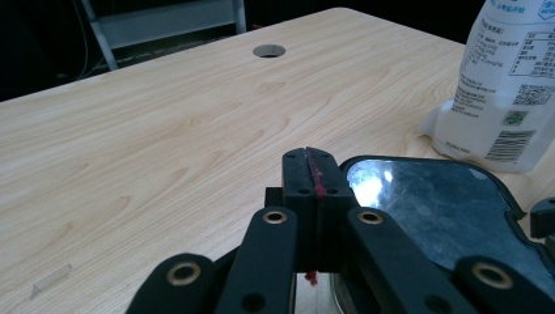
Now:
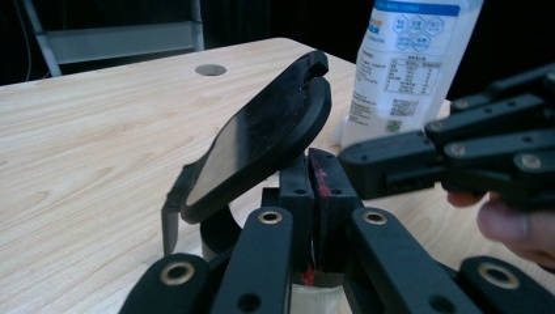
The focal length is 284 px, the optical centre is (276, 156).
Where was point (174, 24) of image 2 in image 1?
out of view
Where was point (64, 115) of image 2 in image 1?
[132, 111]
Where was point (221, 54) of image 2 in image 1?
[277, 31]
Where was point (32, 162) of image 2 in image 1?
[110, 164]
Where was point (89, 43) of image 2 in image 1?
[137, 26]
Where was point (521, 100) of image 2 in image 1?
out of view
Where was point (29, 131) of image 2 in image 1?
[103, 130]
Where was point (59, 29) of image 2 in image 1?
[109, 14]
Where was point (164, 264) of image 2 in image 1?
on the gripper
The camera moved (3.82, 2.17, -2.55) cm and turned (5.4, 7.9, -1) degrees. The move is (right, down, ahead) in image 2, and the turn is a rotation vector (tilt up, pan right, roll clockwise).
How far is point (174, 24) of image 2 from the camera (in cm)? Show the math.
Same point in image 1: out of view, so can't triangulate
Estimated depth ≈ 150.6 cm
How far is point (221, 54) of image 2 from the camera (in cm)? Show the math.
Same point in image 1: (277, 31)
Lens distortion: small
Corrected for the turn = (277, 31) rotated by (-5.4, -7.9, 1) degrees = (240, 61)
Disparity in x = 240 − 221 = 19 px
Pixels from centre = 240 − 276 = -36 px
Depth = (focal length × move right − pixels from centre × move ahead) ÷ disparity = (284 × 3.82 − (-36) × (-2.55)) ÷ 19 = (1084.88 − 91.8) ÷ 19 = 993.08 ÷ 19 = 52.3 cm
